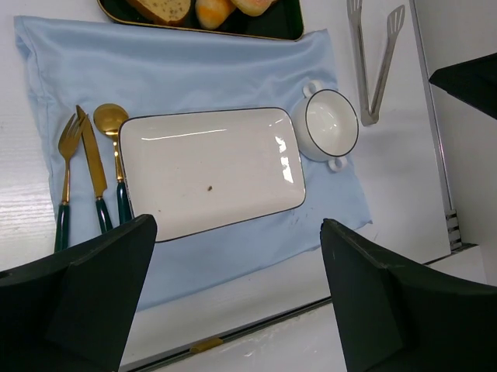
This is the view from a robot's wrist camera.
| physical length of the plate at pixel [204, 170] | 248 mm |
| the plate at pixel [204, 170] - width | 154 mm |
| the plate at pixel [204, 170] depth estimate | 412 mm |
